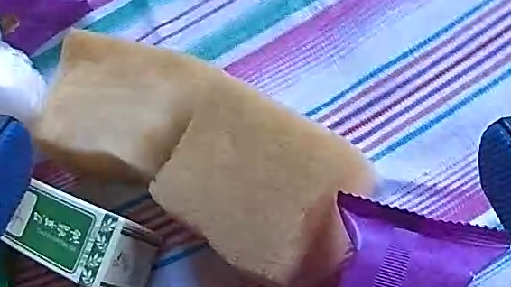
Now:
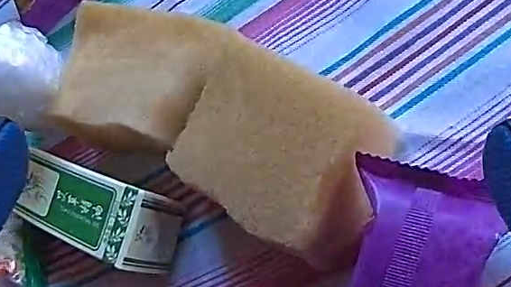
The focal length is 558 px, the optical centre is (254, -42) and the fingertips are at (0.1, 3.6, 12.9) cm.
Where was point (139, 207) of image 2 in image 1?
[118, 233]
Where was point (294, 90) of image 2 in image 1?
[281, 129]
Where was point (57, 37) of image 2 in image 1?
[40, 60]
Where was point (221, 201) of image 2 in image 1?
[204, 232]
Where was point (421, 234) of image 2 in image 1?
[399, 270]
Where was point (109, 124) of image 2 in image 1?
[93, 151]
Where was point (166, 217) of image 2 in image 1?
[143, 246]
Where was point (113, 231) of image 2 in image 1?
[90, 256]
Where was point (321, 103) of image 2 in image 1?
[306, 143]
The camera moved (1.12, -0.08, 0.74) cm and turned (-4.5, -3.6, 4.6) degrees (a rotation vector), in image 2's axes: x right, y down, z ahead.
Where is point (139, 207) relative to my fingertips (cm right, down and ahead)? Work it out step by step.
In image 1: (118, 233)
Lens distortion: large, but it mostly cancels out here
Corrected for the turn = (118, 233) rotated by (4.5, 3.6, -4.6) degrees = (178, 186)
Disparity in x = 178 - 139 = 39 px
Pixels from centre = 178 - 254 = -76 px
Depth = (focal length × move right - pixels from centre × move ahead) / disparity = (558 × 1.12 - (-76) × 0.74) / 39 = (624.96 - (-56.24)) / 39 = 681.2 / 39 = 17.5 cm
Right of the camera ≈ -4.0 cm
Down from the camera ≈ 8.5 cm
From the fingertips = (right, down, depth) - fingertips = (-4.0, 8.5, 17.5) - (0.1, 3.6, 12.9) = (-4.1, 4.9, 4.6) cm
Is that point where the fingertips would close? no
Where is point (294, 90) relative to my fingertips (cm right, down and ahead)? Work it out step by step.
In image 1: (281, 129)
Lens distortion: small
Corrected for the turn = (281, 129) rotated by (4.5, 3.6, -4.6) degrees = (327, 79)
Disparity in x = 327 - 294 = 33 px
Pixels from centre = 327 - 254 = 73 px
Depth = (focal length × move right - pixels from centre × move ahead) / disparity = (558 × 1.12 - 73 × 0.74) / 33 = (624.96 - 54.02) / 33 = 570.94 / 33 = 17.3 cm
Right of the camera = (x - centre x) × depth / focal length = (294 - 254) × 17.3 / 558 = 1.2 cm
Down from the camera = (y - centre y) × depth / focal length = (90 - (-42)) × 17.3 / 558 = 4.1 cm
From the fingertips = (right, down, depth) - fingertips = (1.2, 4.1, 17.3) - (0.1, 3.6, 12.9) = (1.1, 0.5, 4.4) cm
Is that point where the fingertips would close? no
